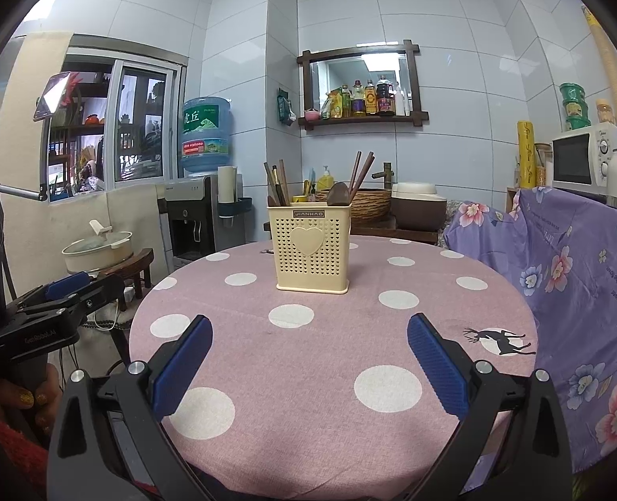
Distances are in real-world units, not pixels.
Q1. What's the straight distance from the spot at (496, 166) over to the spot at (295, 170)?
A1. 1224 mm.

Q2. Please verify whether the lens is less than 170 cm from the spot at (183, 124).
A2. Yes.

